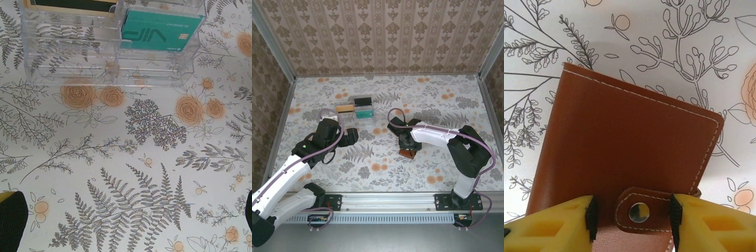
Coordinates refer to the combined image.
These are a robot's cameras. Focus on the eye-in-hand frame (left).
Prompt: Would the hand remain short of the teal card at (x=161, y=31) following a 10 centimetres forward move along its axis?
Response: yes

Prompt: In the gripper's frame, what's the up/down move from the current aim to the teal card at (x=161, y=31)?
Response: up: 4.9 centimetres

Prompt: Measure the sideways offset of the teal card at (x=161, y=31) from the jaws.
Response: right: 3.2 centimetres

